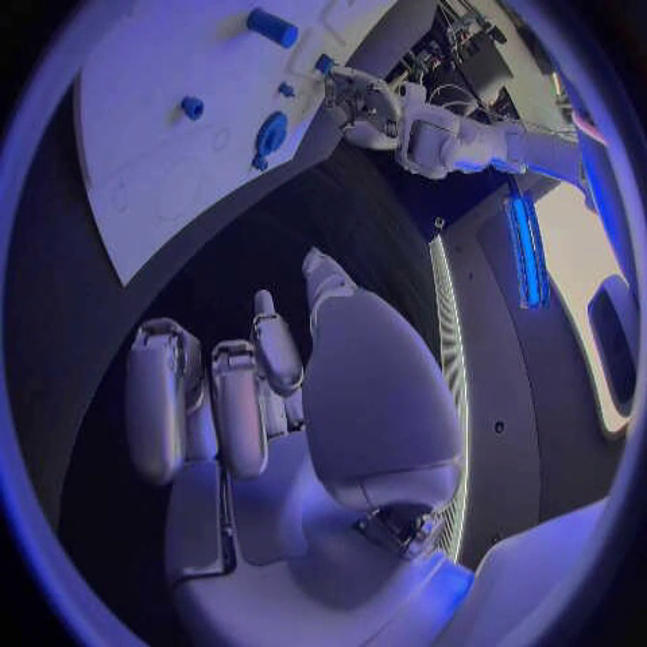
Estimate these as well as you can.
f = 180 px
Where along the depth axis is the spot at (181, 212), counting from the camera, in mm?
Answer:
161 mm
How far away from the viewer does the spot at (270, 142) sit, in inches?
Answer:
8 in
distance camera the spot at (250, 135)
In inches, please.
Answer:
7 in
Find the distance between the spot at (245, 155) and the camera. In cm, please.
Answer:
20 cm
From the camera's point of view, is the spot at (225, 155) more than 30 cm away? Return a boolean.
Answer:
false
